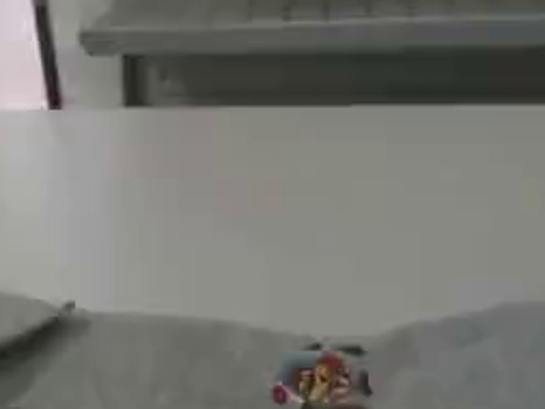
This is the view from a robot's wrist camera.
Operator: which of the spot at pixel (266, 268) and the spot at pixel (156, 37) does the camera see from farther away
Robot: spot at pixel (156, 37)
Operator: which of the spot at pixel (272, 65) and the spot at pixel (352, 119) does the camera see from farther away
Robot: spot at pixel (272, 65)
Operator: which of the spot at pixel (59, 175) and the spot at pixel (205, 369) does the camera see from farther away
Robot: spot at pixel (59, 175)
Operator: How far apart, point to point, are the spot at pixel (272, 65) and the spot at pixel (266, 268)? (in cm)
Robot: 112.2
Operator: Depth to the spot at pixel (319, 147), please. (in cm)
Robot: 46.7
Operator: How far apart, point to point, are the spot at pixel (156, 37) and the spot at pixel (319, 147)? (in cm)
Robot: 65.3
